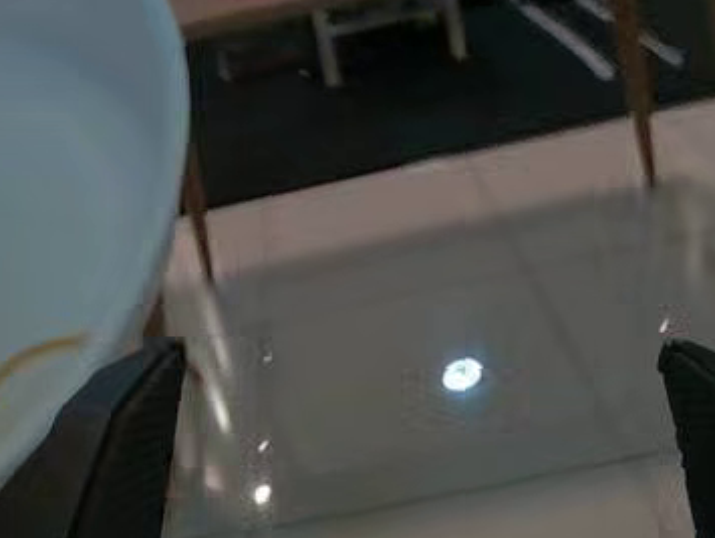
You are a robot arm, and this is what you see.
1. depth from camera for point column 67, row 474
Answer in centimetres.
7.5 centimetres
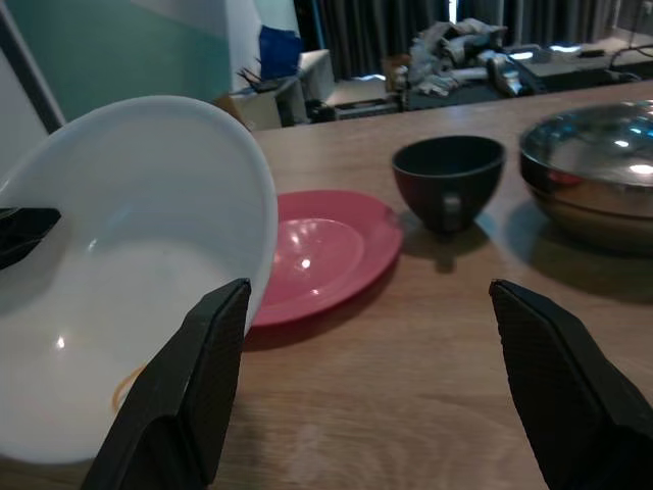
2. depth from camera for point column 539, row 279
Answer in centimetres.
29.3 centimetres
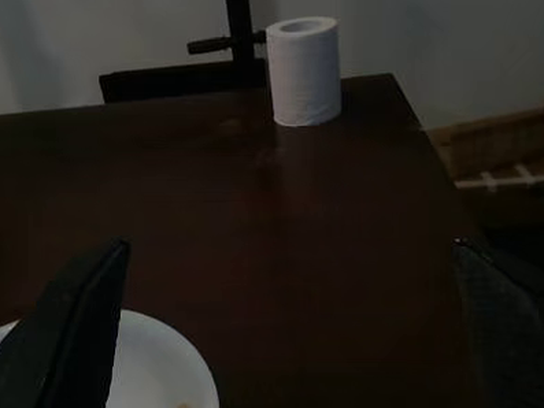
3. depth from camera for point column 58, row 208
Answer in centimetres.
44.4 centimetres
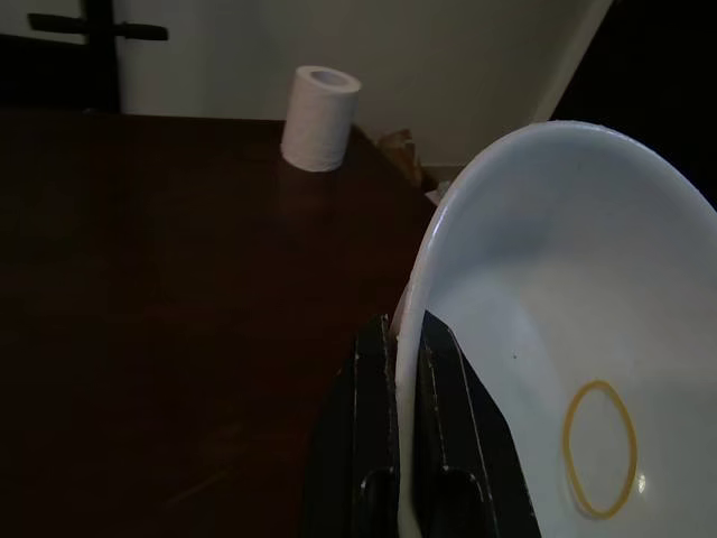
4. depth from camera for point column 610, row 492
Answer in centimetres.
13.6 centimetres
